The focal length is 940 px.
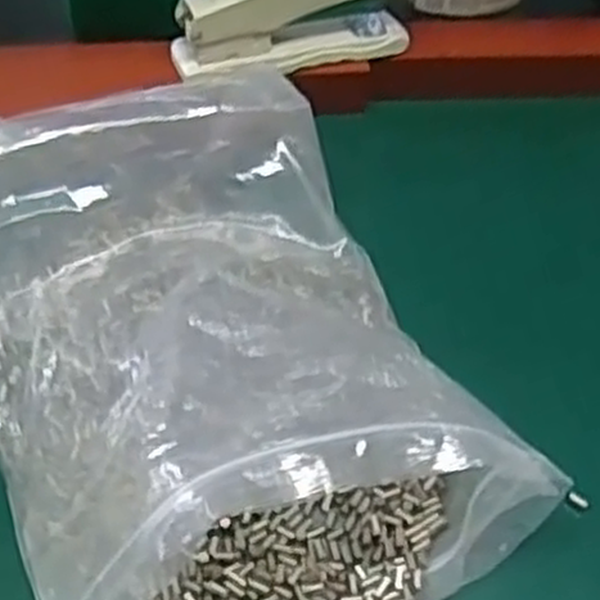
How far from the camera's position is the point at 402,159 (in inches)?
25.69

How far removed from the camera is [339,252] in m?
0.431

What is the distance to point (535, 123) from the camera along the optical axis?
0.616 meters

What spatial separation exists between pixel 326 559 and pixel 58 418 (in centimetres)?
11.3

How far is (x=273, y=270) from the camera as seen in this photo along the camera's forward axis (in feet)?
1.320

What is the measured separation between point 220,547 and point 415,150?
1.278 ft

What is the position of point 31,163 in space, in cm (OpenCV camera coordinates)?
(-11.0, -5.4, 38.6)

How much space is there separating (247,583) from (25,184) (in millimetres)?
187

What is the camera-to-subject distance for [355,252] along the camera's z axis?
0.433 meters

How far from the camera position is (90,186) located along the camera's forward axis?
38.7cm

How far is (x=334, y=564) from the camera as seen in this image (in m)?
0.322

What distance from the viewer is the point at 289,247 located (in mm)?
430

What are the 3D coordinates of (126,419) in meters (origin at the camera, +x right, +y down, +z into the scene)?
(-0.064, 0.044, 0.340)

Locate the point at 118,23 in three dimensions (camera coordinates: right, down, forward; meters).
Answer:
(-0.106, -0.157, 0.566)

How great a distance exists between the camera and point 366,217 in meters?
0.666
